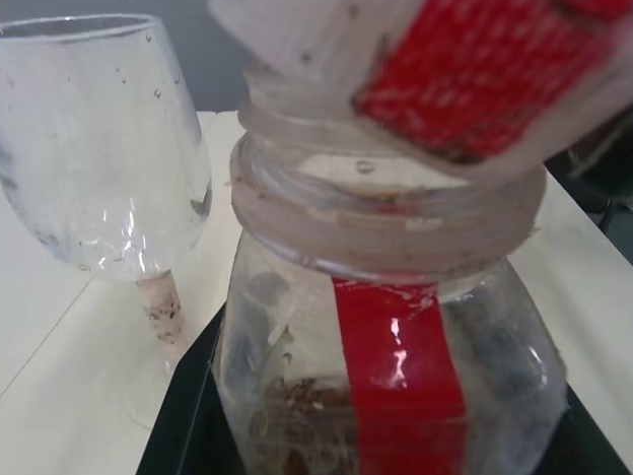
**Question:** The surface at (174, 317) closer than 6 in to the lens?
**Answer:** nope

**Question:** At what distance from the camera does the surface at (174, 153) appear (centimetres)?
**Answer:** Depth: 14.7 cm.

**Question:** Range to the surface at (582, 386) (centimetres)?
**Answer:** Estimated at 21.0 cm.

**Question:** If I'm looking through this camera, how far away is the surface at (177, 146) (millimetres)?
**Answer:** Depth: 147 mm.

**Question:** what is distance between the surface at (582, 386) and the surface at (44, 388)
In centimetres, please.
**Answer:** Around 29.0 cm, point to point.

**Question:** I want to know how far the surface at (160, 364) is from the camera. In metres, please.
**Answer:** Around 0.223 m.

